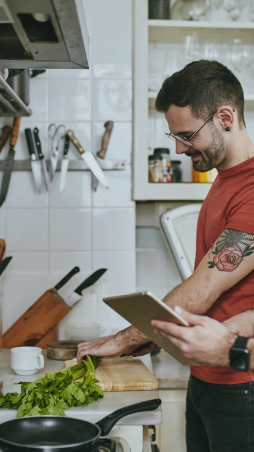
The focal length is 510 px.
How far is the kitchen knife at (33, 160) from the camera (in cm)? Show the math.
Edges: (28, 128), (40, 192)
Actual span parallel to the image plane ≈ 25.4 cm
Span in pixels = √((40 - 28)² + (192 - 128)²) = 65 px
Distance from the camera = focal length · actual span / span in pixels = 510 · 25.4 / 65 = 199.3 cm
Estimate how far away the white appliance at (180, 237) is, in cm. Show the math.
Edges: (192, 203), (183, 280)
Actual span parallel to the image plane ≈ 30.2 cm
Span in pixels = √((192 - 183)² + (280 - 203)²) = 78 px
Distance from the camera = focal length · actual span / span in pixels = 510 · 30.2 / 78 = 197.5 cm
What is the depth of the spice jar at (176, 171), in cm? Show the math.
Edges: (176, 160), (177, 182)
Actual span parallel to the image plane ≈ 9.0 cm
Span in pixels = √((177 - 176)² + (182 - 160)²) = 22 px
Distance from the camera = focal length · actual span / span in pixels = 510 · 9.0 / 22 = 208.6 cm
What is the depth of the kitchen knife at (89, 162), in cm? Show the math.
Edges: (68, 129), (107, 187)
Actual span parallel to the image plane ≈ 27.2 cm
Span in pixels = √((107 - 68)² + (187 - 129)²) = 70 px
Distance from the camera = focal length · actual span / span in pixels = 510 · 27.2 / 70 = 198.2 cm
